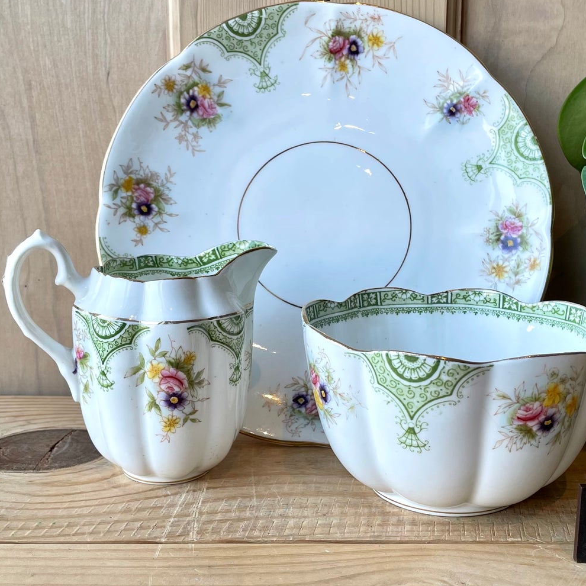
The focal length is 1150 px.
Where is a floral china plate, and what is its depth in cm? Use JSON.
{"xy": [329, 173], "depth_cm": 53.3}
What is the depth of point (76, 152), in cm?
56.6
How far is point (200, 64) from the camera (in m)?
0.521
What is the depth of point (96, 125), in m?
0.563
